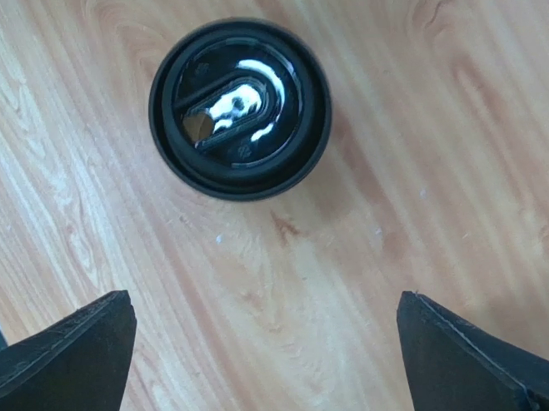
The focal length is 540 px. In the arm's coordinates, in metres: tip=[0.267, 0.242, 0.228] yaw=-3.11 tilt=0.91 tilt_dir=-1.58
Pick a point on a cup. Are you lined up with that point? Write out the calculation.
Cup: pixel (240, 107)
Going straight down, the gripper lands at: (257, 277)
Error right in the picture ~ -0.008 m
Error up in the picture ~ 0.083 m
Picture right, in the arm's axes = (cos(yaw), sin(yaw)) = (cos(-3.11), sin(-3.11)) = (-1.000, -0.032)
Picture up, in the arm's axes = (-sin(yaw), cos(yaw)) = (0.032, -1.000)
Move = error right * picture right + error up * picture up = -0.008 * (-1.000, -0.032) + 0.083 * (0.032, -1.000) = (0.011, -0.083) m
New position = tip + move = (0.267, 0.242) + (0.011, -0.083) = (0.278, 0.159) m
Length of the move = sqrt(0.011**2 + (-0.083)**2) = 0.084 m
Lined up (within 0.02 m)? 0.084 >= 0.02, so no
